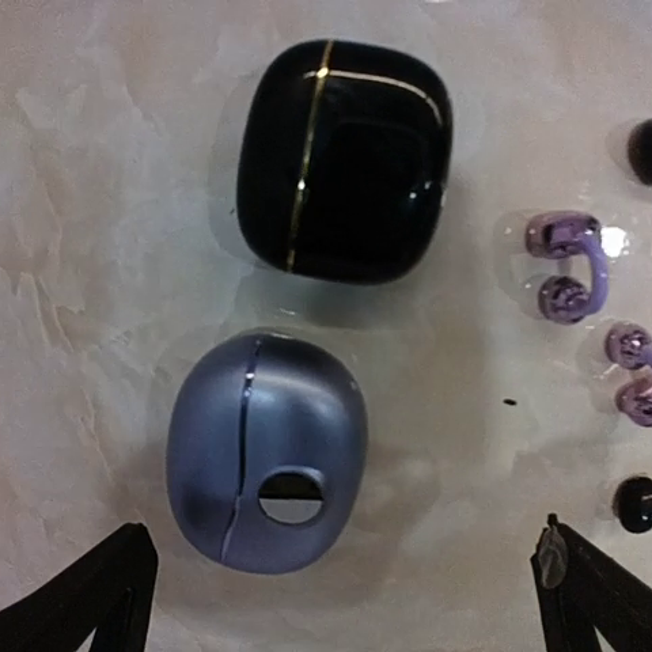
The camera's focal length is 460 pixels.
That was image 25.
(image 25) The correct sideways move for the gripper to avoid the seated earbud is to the left.
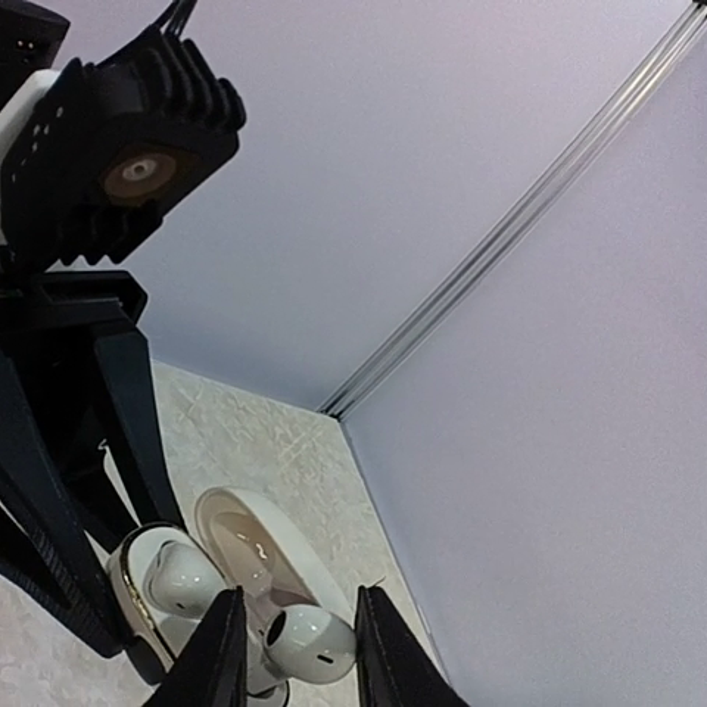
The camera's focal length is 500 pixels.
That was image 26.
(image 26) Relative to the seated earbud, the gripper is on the right.
